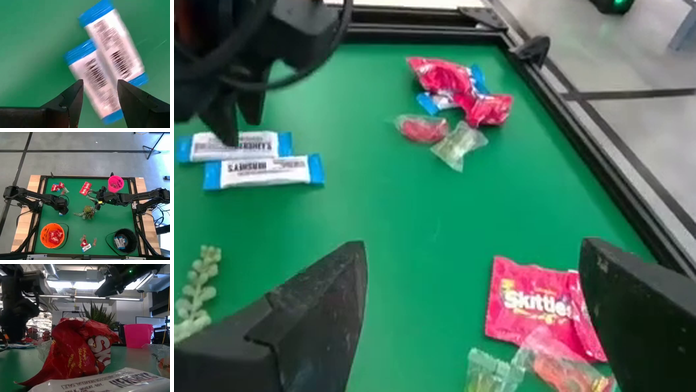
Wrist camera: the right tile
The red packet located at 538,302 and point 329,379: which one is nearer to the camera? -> Point 329,379
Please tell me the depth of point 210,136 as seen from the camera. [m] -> 0.383 m
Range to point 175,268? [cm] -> 30.0 cm
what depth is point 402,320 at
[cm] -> 31.1 cm
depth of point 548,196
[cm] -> 43.2 cm
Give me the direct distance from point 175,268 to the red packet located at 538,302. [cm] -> 26.9 cm
